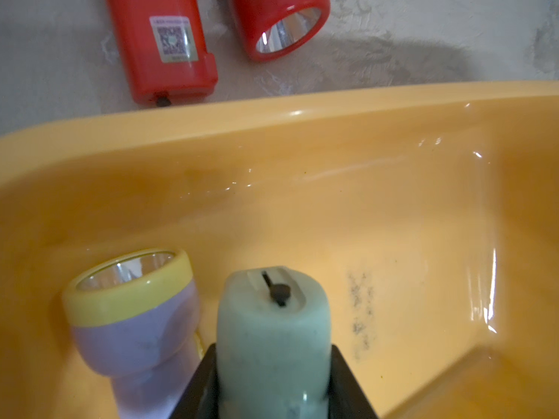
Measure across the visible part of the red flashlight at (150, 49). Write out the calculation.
Actual span ≈ 3.7 cm
Endpoints: (121, 57), (204, 36)
Span in the image = √((204 - 121)² + (57 - 36)²) = 86 px
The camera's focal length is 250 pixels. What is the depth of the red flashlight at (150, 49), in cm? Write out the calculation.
Distance = focal length · actual span / span in the image = 250 · 3.7 / 86 = 10.8 cm
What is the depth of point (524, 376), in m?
0.228
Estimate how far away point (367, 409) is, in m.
0.064
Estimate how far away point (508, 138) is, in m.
0.201
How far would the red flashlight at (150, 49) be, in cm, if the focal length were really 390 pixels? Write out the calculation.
Distance = focal length · actual span / span in the image = 390 · 3.7 / 86 = 16.8 cm
